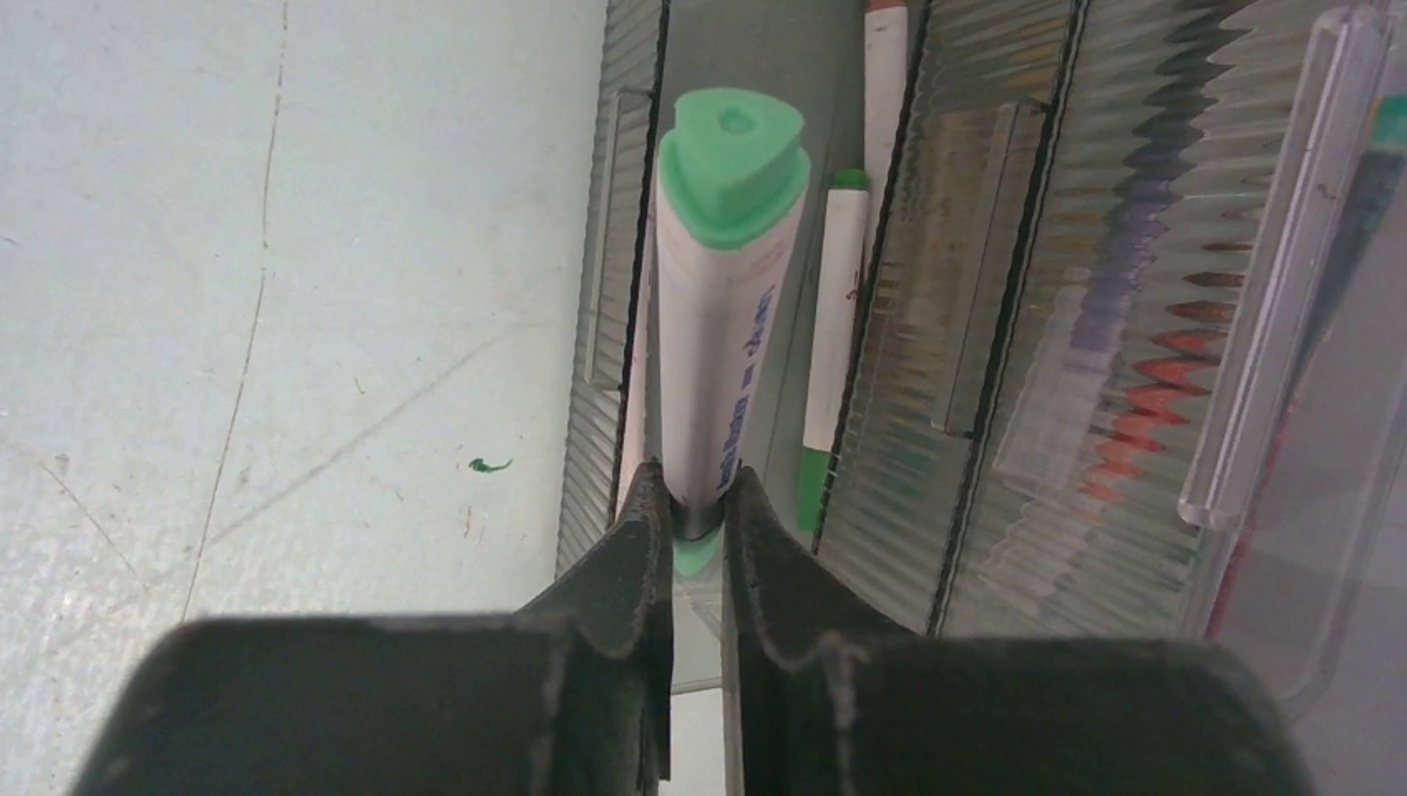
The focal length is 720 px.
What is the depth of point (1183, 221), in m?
0.122
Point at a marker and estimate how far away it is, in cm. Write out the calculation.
Pixel: (847, 199)
Opposite edges: (807, 531), (852, 170)
Size in the image = √((852 − 807)² + (531 − 170)²) = 364 px
Real size ≈ 12.2 cm
Depth = focal length × real size ÷ size in the image = 720 × 12.2 ÷ 364 = 24.1 cm
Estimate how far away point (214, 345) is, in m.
0.185
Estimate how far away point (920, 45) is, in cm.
18.2
